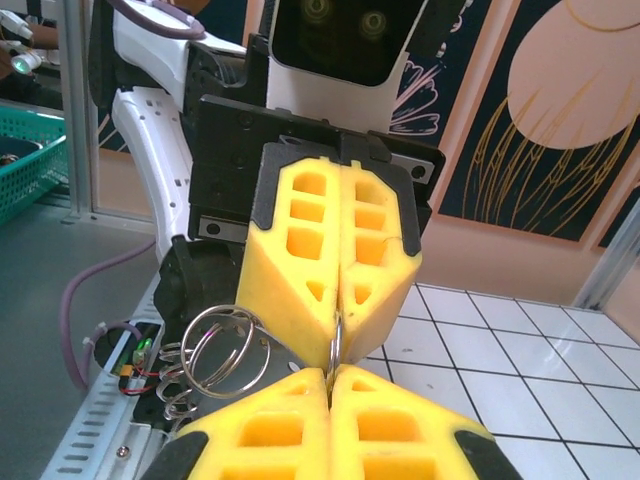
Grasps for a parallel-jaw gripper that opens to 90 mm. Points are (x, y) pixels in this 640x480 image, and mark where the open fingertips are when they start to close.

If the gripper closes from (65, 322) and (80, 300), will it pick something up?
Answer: No

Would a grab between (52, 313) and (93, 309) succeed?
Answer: Yes

